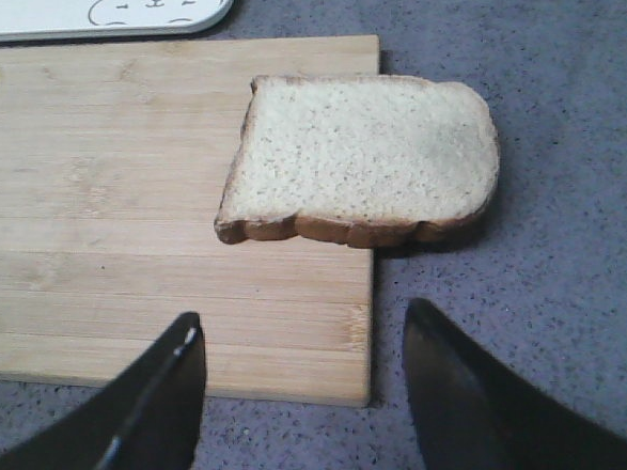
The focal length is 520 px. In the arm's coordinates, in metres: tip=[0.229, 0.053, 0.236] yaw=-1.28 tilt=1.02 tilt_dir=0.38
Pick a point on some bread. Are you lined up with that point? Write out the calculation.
Bread: pixel (361, 160)
Spot straight below the gripper: (360, 467)
Gap right in the picture ≈ 0.015 m
Gap up in the picture ≈ 0.135 m
Picture right, in the arm's axes = (cos(yaw), sin(yaw)) = (cos(-1.28), sin(-1.28)) = (0.287, -0.958)
Picture up, in the arm's axes = (-sin(yaw), cos(yaw)) = (0.958, 0.287)
Move = gap right × picture right + gap up × picture up = 0.015 × (0.287, -0.958) + 0.135 × (0.958, 0.287) = (0.134, 0.024) m
New position = tip + move = (0.229, 0.053) + (0.134, 0.024) = (0.363, 0.077) m
Distance to move = √(0.134² + 0.024²) = 0.136 m
Lined up (within 0.02 m)? 0.136 ≥ 0.02, so no
